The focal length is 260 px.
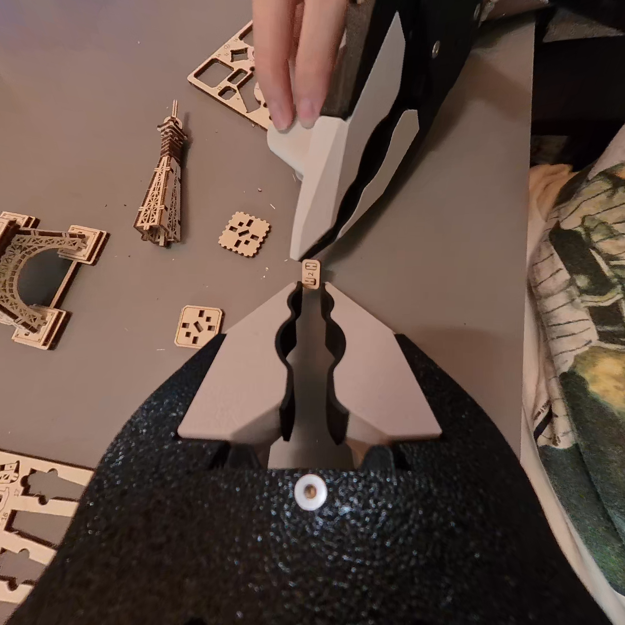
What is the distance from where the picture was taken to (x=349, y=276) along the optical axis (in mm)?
161

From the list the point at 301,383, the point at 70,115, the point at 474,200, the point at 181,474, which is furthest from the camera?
the point at 70,115

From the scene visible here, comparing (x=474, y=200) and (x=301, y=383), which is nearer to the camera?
(x=301, y=383)

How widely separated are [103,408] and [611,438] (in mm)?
270

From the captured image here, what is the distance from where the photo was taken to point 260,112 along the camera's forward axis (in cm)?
19.8

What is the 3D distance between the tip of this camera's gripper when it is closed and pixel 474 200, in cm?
11.9

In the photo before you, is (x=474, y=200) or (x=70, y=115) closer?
(x=474, y=200)

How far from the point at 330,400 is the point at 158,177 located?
0.185m

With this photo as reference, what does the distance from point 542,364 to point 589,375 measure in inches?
0.98

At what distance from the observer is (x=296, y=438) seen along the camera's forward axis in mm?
139

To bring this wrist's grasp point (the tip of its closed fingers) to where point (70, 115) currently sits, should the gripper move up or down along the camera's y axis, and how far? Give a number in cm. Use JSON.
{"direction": "up", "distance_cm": 14.8}

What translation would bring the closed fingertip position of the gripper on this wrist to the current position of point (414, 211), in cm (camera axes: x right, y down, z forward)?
(6.6, -5.1, 1.6)

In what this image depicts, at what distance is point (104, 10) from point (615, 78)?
0.458 m

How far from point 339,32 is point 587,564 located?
295 mm

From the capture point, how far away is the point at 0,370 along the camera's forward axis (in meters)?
0.162

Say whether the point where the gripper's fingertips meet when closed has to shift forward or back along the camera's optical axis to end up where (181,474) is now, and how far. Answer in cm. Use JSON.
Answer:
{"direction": "back", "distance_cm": 9.7}

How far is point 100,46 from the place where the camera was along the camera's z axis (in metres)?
0.236

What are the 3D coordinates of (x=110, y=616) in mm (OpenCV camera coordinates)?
(-28, 43, 37)

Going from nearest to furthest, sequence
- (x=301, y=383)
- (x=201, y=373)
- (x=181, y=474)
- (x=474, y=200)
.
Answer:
1. (x=181, y=474)
2. (x=201, y=373)
3. (x=301, y=383)
4. (x=474, y=200)

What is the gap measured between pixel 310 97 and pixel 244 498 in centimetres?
14.6

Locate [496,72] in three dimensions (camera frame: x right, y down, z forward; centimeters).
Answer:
(13.5, -17.5, 19.2)

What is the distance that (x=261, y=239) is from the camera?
169 mm

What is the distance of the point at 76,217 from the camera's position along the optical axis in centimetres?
18.9

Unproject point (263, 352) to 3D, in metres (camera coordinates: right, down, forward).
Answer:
(-0.017, 0.013, 0.088)

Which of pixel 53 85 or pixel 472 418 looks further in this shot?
pixel 53 85

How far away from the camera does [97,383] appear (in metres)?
0.155

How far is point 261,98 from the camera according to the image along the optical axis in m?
0.201
